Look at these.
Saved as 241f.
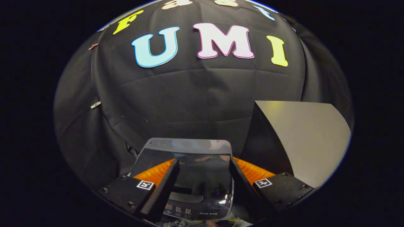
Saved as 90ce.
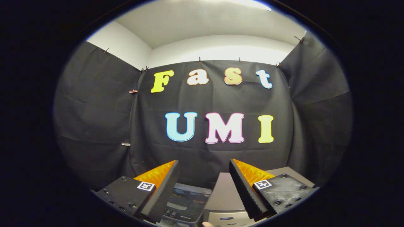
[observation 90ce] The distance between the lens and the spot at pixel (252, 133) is 34 inches.
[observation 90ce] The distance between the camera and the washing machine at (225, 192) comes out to 11 inches.
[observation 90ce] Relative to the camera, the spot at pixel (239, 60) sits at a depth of 42 inches.
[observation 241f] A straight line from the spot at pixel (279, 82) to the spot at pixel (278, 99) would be 6 inches long.
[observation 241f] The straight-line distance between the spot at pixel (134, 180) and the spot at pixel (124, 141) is 41 inches.
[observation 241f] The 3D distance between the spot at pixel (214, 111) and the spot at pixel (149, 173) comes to 24 inches.
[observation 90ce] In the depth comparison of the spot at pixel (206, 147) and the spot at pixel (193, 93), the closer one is the spot at pixel (206, 147).
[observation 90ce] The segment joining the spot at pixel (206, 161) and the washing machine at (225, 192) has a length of 24 inches.
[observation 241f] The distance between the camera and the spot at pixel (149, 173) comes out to 4 inches.
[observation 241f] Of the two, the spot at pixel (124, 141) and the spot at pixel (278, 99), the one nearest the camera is the spot at pixel (278, 99).
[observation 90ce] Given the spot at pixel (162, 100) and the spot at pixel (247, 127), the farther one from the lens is the spot at pixel (162, 100).
